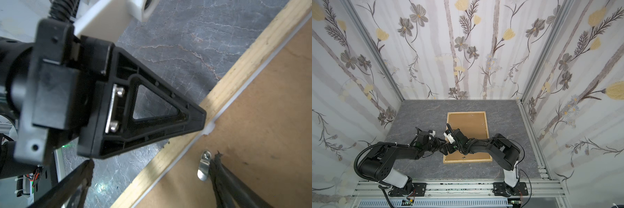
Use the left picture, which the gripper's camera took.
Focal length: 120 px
Input: Is the pointing axis of your fingers within 37 mm of the thin white strip seen at (235, 98)?
(A) No
(B) Yes
Output: A
Input: Report the distance the thin white strip seen at (235, 98) lies ahead of the fingertips along the gripper's heading.
(A) 15 mm
(B) 8 mm
(C) 28 mm
Output: C
